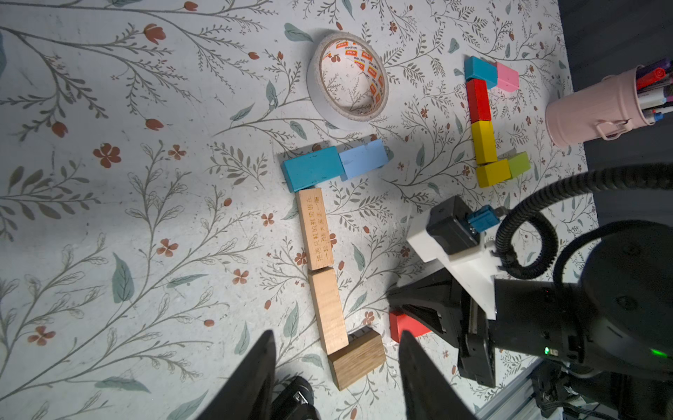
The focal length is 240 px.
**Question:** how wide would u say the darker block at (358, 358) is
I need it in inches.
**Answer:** 1.4 in

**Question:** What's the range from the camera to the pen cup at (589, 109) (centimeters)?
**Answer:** 40.4 cm

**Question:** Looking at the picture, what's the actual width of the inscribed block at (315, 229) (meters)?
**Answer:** 0.026 m

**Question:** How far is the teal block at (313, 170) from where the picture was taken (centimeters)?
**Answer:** 23.5 cm

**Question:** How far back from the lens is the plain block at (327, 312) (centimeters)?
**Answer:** 23.2 cm

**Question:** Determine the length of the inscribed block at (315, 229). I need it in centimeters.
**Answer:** 7.4 cm

